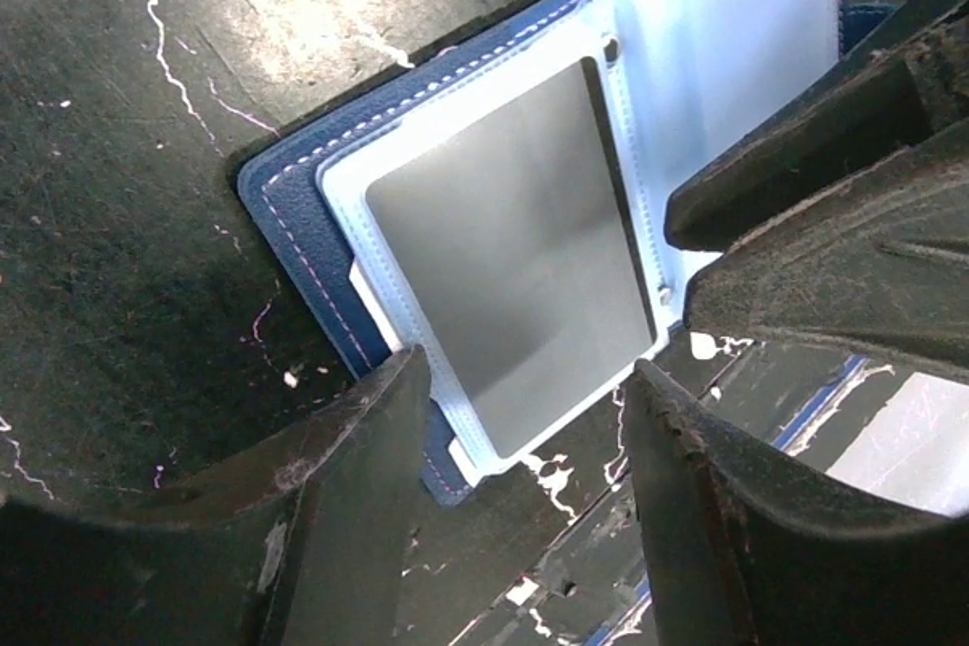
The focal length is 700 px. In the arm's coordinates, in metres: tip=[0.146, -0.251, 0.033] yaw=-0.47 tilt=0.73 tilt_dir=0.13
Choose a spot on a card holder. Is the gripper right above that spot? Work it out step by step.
Card holder: pixel (665, 53)
Where the gripper would land: (497, 346)
Offset right in the image: about 0.045 m
Offset up in the image: about 0.059 m
Image right, in the arm's axes = (cos(yaw), sin(yaw)) = (cos(-0.47), sin(-0.47)) = (0.892, -0.453)
Image up, in the arm's axes = (-sin(yaw), cos(yaw)) = (0.453, 0.892)
Move = offset right * image right + offset up * image up = 0.045 * (0.892, -0.453) + 0.059 * (0.453, 0.892) = (0.067, 0.032) m
Target = tip + move = (0.146, -0.251) + (0.067, 0.032) = (0.213, -0.219) m
Distance to move = sqrt(0.067^2 + 0.032^2) = 0.074 m
Lined up (within 0.02 m)? 0.074 >= 0.02, so no
